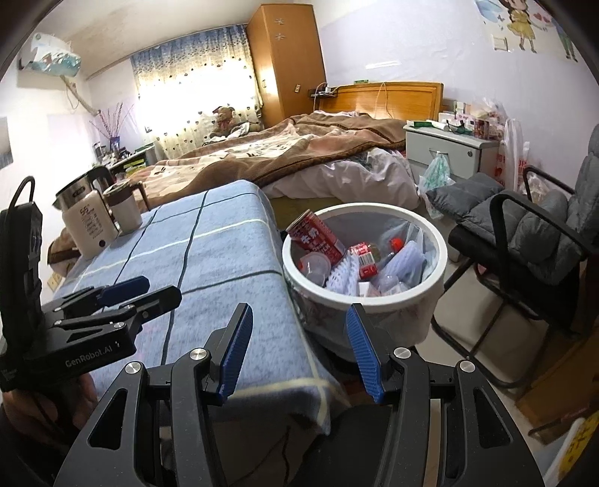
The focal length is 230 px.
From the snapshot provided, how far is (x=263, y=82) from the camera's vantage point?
208.4 centimetres

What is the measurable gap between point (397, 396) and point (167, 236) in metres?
0.498

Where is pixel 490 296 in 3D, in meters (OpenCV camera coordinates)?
(0.832, 0.190, 0.728)

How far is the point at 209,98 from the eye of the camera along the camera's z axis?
223.9 cm

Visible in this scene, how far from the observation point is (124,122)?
1.889 m

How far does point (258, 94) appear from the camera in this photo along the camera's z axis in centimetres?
235.0

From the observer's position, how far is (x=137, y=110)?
1895 millimetres

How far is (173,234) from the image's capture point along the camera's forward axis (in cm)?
44.3

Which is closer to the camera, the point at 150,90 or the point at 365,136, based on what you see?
the point at 365,136

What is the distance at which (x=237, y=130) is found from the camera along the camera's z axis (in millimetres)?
2407

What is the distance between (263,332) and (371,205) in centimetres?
29.7

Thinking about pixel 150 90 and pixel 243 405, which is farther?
pixel 150 90

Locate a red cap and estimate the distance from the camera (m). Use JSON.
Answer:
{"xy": [397, 244], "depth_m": 0.370}

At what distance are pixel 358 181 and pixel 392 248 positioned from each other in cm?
59.5

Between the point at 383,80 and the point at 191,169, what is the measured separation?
5.049 ft

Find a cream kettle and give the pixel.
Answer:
(90,229)

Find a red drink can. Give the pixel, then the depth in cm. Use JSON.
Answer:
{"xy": [316, 238], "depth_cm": 32.1}

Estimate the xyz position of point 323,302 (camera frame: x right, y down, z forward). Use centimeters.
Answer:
(2.8, 5.6, 25.3)

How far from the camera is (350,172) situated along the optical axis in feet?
2.901

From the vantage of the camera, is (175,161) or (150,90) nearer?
(175,161)

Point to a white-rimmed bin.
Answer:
(365,296)
